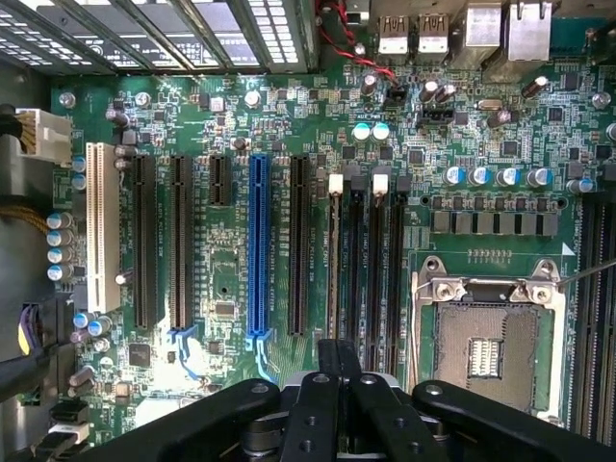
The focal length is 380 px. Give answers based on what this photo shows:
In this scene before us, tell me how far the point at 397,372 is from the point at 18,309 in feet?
0.645

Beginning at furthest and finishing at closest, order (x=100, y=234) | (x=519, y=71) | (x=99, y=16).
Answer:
(x=100, y=234) > (x=519, y=71) > (x=99, y=16)

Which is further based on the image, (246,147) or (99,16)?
(246,147)

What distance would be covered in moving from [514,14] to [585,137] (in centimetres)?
7.2

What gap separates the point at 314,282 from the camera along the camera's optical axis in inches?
7.75

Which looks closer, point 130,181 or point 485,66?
point 485,66

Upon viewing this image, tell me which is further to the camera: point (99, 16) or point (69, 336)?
point (69, 336)

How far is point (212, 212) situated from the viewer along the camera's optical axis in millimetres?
199

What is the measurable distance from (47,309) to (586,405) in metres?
0.274

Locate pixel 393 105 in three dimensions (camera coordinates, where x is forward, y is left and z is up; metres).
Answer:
(0.186, -0.042, 0.064)

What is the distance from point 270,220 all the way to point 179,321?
0.071 meters

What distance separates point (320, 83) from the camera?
0.627ft

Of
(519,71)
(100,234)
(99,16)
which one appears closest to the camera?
(99,16)

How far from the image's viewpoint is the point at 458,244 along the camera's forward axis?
0.623 feet

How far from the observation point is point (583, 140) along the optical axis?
7.21 inches

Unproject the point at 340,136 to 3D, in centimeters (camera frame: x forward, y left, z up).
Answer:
(19.1, -1.7, 5.0)

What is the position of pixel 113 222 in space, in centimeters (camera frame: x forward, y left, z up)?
(19.5, 10.1, 0.6)

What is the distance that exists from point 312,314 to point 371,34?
0.140 meters

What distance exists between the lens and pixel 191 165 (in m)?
0.196

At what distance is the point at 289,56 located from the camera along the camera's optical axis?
171 mm

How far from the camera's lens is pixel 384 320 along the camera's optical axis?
0.193m

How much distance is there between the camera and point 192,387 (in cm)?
20.5

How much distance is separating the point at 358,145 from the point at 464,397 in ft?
0.422
